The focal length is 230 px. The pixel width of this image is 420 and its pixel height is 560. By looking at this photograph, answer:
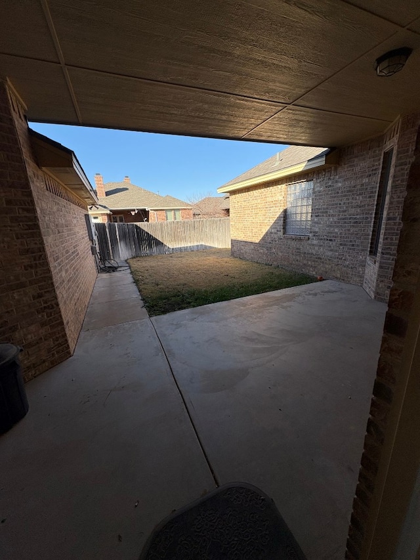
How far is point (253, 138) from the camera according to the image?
193 inches

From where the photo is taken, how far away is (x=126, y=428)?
2.03m

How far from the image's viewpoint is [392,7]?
1834 mm

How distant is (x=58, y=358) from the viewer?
3.04 metres

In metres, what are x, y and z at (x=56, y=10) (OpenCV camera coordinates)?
(-1.12, -1.97, 1.67)

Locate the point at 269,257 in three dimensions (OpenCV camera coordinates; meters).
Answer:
(2.35, -0.91, 9.06)

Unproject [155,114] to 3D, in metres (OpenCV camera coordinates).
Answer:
(-0.83, -2.54, 3.51)

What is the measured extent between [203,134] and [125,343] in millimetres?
4169

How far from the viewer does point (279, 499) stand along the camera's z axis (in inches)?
57.3

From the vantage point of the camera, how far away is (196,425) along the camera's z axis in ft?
6.68

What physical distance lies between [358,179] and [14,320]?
7.13 meters

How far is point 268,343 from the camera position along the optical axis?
3361 mm

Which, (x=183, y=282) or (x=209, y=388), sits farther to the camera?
(x=183, y=282)

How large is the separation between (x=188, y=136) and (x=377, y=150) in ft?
13.7

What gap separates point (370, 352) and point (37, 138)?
17.3ft

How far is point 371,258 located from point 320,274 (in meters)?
1.75

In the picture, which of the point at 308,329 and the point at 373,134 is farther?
the point at 373,134

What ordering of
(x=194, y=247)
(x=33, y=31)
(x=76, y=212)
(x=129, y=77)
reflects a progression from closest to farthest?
(x=33, y=31) < (x=129, y=77) < (x=76, y=212) < (x=194, y=247)

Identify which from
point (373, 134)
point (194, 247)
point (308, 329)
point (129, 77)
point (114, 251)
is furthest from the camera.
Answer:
point (194, 247)

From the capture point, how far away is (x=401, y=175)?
4.14 m

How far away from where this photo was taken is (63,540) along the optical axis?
131cm

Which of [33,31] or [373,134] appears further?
[373,134]

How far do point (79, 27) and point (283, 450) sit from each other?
373 cm
